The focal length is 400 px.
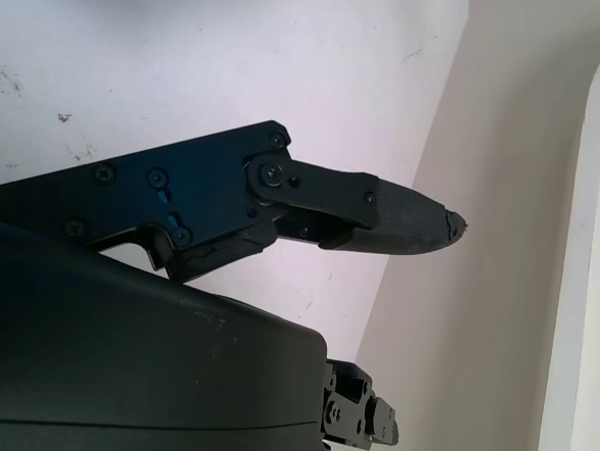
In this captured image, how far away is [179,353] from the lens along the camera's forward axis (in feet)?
0.21

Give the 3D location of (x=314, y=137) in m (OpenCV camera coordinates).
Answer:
(0.010, -0.063, 0.288)

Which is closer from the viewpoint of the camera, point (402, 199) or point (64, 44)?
point (402, 199)

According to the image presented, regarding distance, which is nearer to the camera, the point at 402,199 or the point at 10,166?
the point at 402,199

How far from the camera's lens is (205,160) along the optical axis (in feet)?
0.26

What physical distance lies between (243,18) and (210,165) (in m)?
0.18

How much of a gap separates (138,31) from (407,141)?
298mm

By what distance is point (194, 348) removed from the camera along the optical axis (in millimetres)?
65

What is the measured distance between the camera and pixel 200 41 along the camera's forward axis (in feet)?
0.68

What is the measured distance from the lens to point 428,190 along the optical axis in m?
0.42

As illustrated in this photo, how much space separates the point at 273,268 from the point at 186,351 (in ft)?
0.66

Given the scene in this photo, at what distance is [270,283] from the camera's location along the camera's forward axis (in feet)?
0.86

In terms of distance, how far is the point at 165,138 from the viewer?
0.632ft

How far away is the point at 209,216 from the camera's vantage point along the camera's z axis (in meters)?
0.08

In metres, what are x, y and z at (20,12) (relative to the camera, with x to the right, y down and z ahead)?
(-0.100, -0.076, 0.144)

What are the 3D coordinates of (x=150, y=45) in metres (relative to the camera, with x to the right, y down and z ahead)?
(-0.069, -0.082, 0.184)

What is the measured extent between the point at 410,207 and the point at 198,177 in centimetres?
5.4

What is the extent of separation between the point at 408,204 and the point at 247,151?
44 millimetres

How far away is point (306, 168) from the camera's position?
0.292 ft

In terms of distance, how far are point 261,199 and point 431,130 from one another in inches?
16.54
